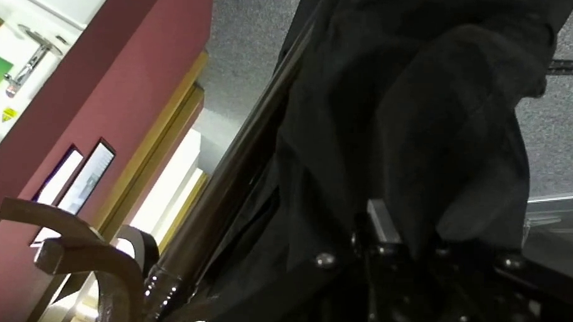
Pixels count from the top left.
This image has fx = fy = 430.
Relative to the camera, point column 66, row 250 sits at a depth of 0.25 m.
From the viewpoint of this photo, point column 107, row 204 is 3.25 m away.
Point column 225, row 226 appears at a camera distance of 0.39 m.
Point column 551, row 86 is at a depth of 2.01 m.
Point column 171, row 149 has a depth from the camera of 4.08 m.
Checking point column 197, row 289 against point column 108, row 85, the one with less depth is point column 197, row 289.
